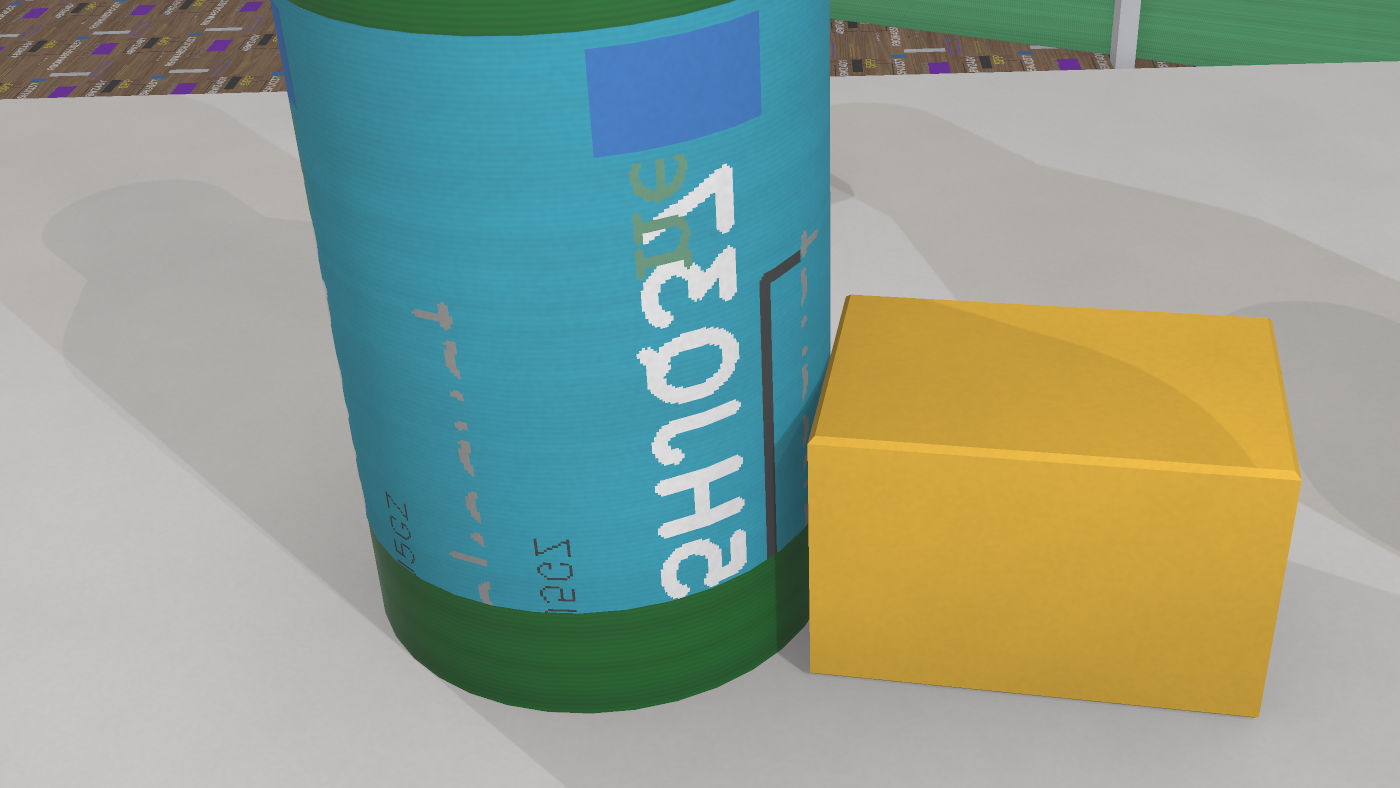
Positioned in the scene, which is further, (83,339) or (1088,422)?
(83,339)

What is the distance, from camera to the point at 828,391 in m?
0.185

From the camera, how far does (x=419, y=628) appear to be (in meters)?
0.196

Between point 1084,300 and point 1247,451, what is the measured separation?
0.100 m

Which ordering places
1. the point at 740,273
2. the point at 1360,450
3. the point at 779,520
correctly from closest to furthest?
the point at 740,273 < the point at 779,520 < the point at 1360,450

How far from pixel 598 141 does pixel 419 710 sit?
0.076 meters

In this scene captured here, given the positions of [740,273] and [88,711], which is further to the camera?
[88,711]

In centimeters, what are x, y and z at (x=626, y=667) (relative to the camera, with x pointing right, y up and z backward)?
(-0.8, -3.1, -18.8)

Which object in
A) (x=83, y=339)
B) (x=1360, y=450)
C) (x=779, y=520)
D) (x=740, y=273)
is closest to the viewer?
(x=740, y=273)

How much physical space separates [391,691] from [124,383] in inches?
3.60

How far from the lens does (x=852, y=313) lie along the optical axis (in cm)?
20.0

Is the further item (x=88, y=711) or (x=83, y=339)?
(x=83, y=339)

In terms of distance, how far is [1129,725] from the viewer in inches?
7.30

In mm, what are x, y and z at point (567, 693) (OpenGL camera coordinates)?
(-15, -34, -190)

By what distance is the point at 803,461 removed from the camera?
189 mm

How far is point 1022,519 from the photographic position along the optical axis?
0.177m

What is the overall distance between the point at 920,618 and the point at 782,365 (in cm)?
3.4

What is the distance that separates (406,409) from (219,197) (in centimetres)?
16.0

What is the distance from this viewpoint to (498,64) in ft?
0.490

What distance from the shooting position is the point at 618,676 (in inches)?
7.41

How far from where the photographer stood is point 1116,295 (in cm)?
27.0

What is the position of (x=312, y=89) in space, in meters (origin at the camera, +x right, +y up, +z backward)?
(-0.038, 0.030, -0.162)

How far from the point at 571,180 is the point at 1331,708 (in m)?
0.105
